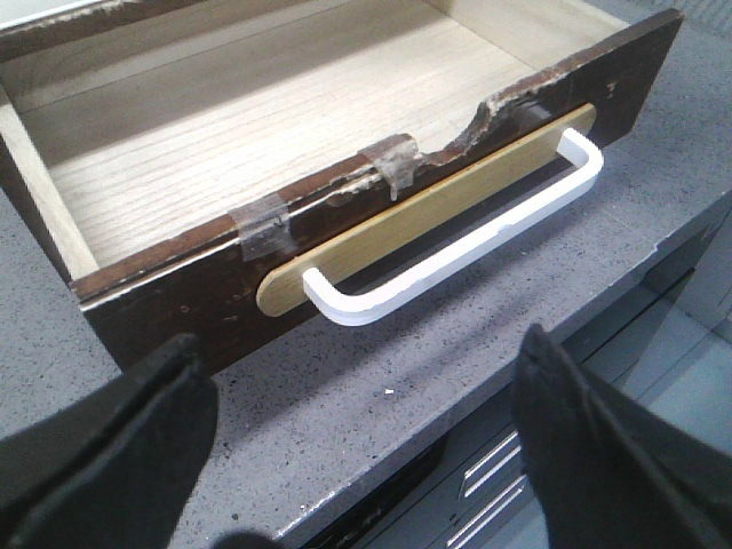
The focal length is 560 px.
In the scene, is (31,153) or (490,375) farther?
(490,375)

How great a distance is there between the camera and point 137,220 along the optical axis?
290mm

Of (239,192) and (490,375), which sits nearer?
(239,192)

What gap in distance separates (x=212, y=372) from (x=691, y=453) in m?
0.197

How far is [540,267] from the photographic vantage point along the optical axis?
1.355 ft

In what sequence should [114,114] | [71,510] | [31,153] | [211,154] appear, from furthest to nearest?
[114,114] → [211,154] → [31,153] → [71,510]

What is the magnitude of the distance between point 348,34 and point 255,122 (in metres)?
0.113

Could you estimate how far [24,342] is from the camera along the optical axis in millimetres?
386

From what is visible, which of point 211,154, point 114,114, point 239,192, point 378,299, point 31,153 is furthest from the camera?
point 114,114

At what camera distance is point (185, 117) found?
0.344 meters

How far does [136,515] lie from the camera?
0.084 m

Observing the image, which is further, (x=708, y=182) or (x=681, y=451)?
(x=708, y=182)

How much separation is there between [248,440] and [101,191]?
16.5 cm

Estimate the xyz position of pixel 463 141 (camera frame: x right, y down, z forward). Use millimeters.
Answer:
(42, -47, 244)

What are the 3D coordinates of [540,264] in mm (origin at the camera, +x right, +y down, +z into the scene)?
(128, 12, 414)

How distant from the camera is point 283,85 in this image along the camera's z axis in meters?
0.363

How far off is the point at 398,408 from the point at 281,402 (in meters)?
0.073

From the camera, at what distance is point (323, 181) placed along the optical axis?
207 mm

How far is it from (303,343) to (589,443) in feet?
0.994

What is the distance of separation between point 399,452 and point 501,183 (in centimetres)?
17.2

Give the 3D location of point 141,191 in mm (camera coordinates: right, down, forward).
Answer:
(-121, -31, 303)

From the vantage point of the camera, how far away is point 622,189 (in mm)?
464

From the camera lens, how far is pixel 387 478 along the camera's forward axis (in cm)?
34.4
